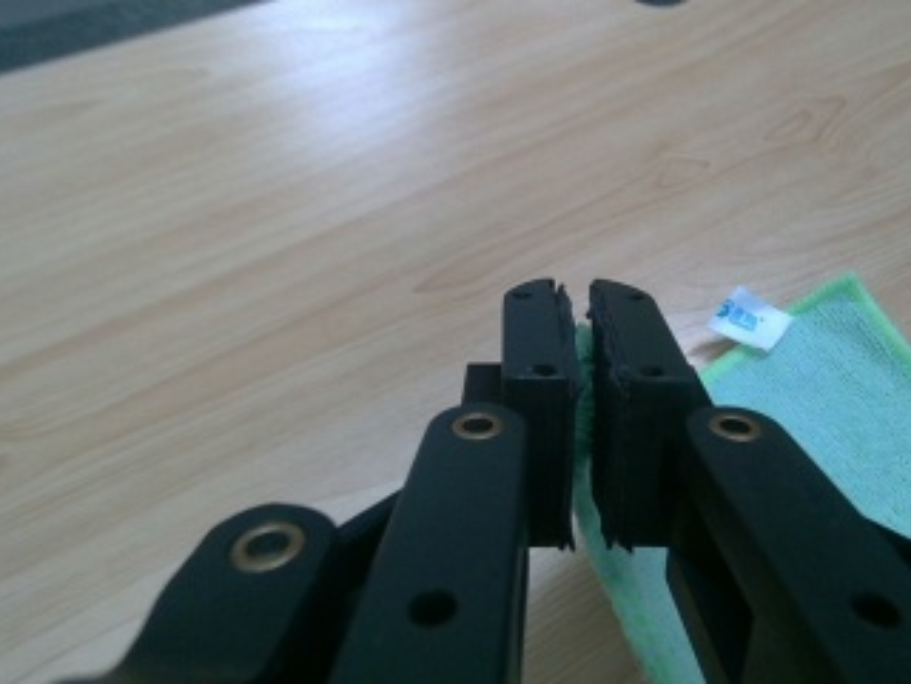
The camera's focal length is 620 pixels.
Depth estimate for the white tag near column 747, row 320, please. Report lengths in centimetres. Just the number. 24.3
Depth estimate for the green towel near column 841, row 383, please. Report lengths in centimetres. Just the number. 24.0
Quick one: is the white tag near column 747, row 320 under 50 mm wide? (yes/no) Yes
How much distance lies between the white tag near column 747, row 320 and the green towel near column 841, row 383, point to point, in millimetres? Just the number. 44
